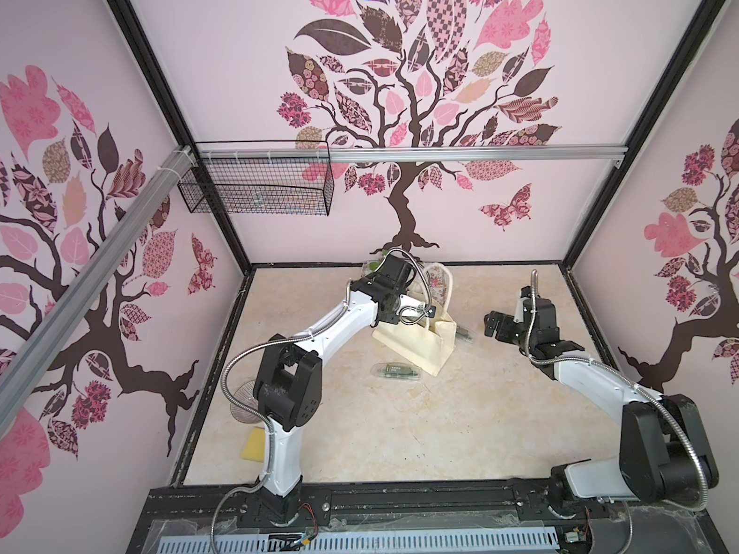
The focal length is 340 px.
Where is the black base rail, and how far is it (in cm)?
(429, 507), 76.3 cm
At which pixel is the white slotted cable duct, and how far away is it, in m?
(461, 536), 0.719 m
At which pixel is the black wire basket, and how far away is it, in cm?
(264, 171), 95.1 cm
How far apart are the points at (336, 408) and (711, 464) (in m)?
0.739
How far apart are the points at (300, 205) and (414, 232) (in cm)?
44.3
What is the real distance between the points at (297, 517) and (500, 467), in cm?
47.2
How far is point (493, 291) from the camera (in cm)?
116.4
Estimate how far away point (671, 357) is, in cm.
83.6
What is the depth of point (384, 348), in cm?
100.8
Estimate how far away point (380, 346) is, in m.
1.012
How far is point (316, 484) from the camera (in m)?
0.793
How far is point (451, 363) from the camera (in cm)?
97.7
